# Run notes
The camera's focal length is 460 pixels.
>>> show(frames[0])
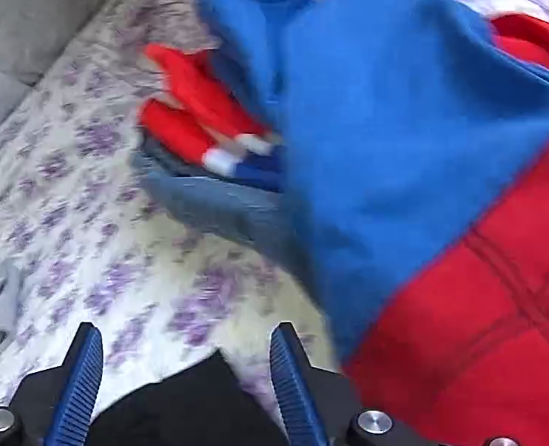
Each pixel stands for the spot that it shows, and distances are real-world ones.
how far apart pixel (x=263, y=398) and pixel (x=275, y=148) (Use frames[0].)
Around 5.9 in.
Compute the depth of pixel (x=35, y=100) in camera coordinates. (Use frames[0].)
Maybe 29.2 in.
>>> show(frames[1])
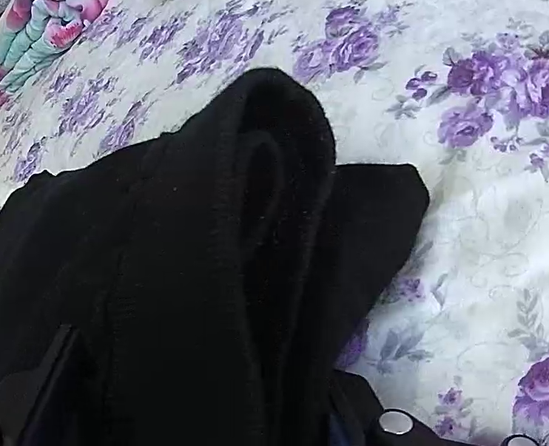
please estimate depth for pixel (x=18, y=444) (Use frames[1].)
It's roughly 2.5 in from the lens.
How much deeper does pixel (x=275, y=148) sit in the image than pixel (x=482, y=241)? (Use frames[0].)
6.2 in farther.
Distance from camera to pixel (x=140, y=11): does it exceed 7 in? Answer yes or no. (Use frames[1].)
Yes
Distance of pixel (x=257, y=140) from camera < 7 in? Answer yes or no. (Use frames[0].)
No
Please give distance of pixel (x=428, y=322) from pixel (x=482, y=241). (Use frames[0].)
1.1 in
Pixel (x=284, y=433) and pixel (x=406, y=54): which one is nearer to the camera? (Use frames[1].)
Pixel (x=284, y=433) is closest.
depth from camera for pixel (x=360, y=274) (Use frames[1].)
Close to 4.0 in.
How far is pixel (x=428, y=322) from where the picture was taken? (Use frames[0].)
Estimated at 4.8 in.
